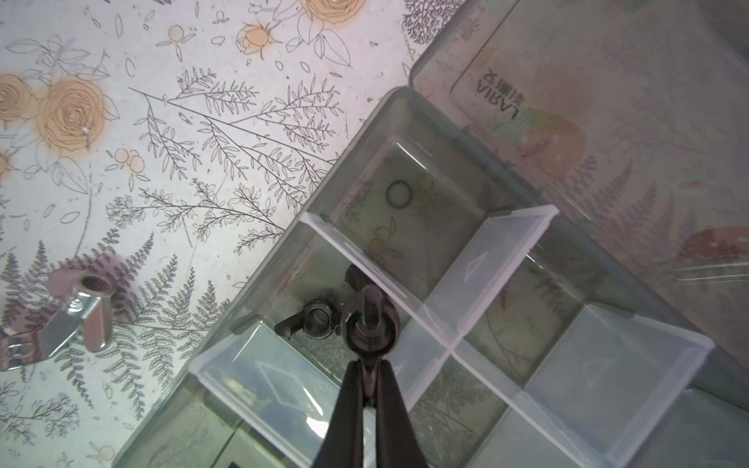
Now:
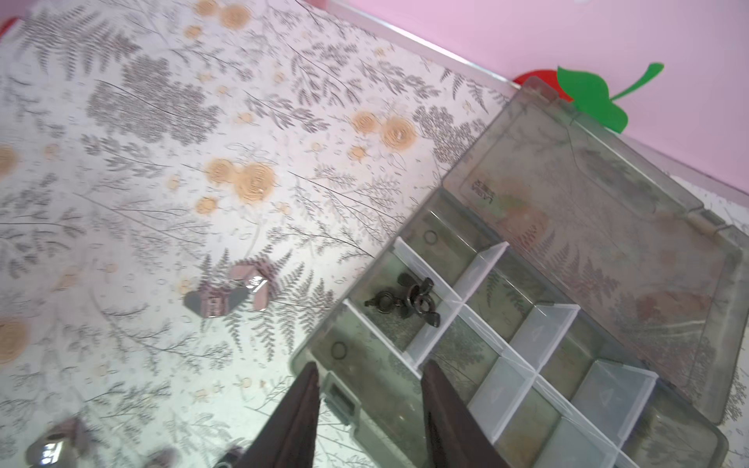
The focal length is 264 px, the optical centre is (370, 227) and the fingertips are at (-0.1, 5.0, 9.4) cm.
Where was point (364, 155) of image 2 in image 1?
[269, 42]
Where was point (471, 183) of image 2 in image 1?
[477, 78]
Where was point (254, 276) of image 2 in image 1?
[77, 292]
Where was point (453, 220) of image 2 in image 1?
[441, 159]
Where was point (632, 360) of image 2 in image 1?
out of view
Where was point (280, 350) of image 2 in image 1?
[153, 402]
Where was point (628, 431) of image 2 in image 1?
out of view
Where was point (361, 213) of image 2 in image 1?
[270, 157]
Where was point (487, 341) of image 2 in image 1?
[492, 385]
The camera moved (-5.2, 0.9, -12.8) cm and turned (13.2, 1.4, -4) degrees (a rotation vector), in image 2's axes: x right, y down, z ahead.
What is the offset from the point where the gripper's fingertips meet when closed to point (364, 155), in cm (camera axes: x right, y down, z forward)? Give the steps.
Same point in image 1: (269, 42)
Lens distortion: small
Corrected for the turn = (269, 42) rotated by (-13.2, -1.4, 4) degrees = (284, 114)
Parallax in x = 284 - 364 = -80 px
Pixels from centre = 284 - 370 = -86 px
Depth = (focal length × move right - pixels from centre × move ahead) / parallax = (264 × (-5.2) - (-86) × (-12.8)) / (-80) = (-1372.8 - 1100.8) / (-80) = -2473.6 / (-80) = 30.9 cm
Right of the camera ≈ -0.7 cm
Down from the camera ≈ -7.9 cm
Offset = (right, down, depth) - fingertips = (-0.7, -7.9, 30.9) - (-0.1, 5.0, 9.4) = (-0.6, -12.9, 21.5) cm
Between the fingers? no
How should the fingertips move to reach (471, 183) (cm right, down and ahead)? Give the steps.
Same point in image 1: (477, 78)
Lens distortion: small, but non-square pixels can throw off triangulation
Estimated depth ≈ 27.7 cm
Right of the camera ≈ 10.7 cm
Down from the camera ≈ -4.4 cm
Offset = (right, down, depth) - fingertips = (10.7, -4.4, 27.7) - (-0.1, 5.0, 9.4) = (10.8, -9.4, 18.3) cm
Between the fingers? no
